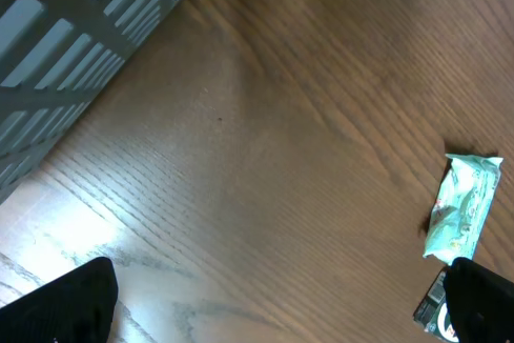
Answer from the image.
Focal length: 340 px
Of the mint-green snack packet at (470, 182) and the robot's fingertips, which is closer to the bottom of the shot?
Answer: the robot's fingertips
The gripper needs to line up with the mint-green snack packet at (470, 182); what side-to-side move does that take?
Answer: right: 18.9 cm
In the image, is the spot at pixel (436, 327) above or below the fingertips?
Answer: below
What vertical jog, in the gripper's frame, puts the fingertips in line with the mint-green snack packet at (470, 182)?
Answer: down: 9.6 cm
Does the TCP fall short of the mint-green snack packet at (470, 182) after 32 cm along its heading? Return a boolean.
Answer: false
